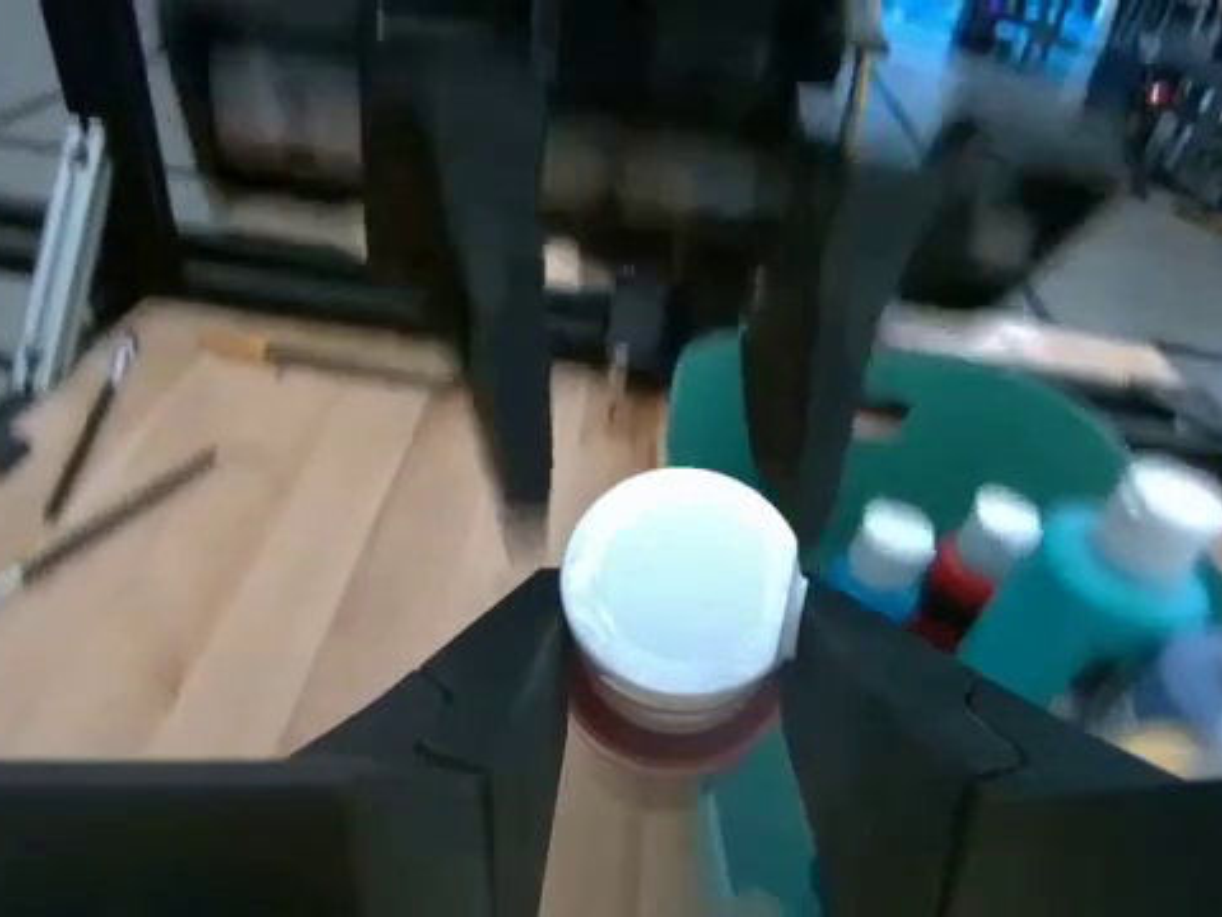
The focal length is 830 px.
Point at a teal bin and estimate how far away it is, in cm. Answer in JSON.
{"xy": [991, 429], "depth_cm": 38.2}
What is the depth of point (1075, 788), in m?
0.054
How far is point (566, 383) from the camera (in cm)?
52.4
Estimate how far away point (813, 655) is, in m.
0.089
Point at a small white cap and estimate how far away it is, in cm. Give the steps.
Position in the image: (999, 536)
Opposite edges: (981, 572), (1018, 494)
Apparent size = √((1018 - 981)² + (572 - 494)²) = 86 px
Actual size ≈ 3.5 cm
Distance from the camera = focal length · actual size / apparent size = 830 · 3.5 / 86 = 33.8 cm
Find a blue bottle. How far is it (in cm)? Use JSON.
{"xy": [1101, 597], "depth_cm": 23.6}
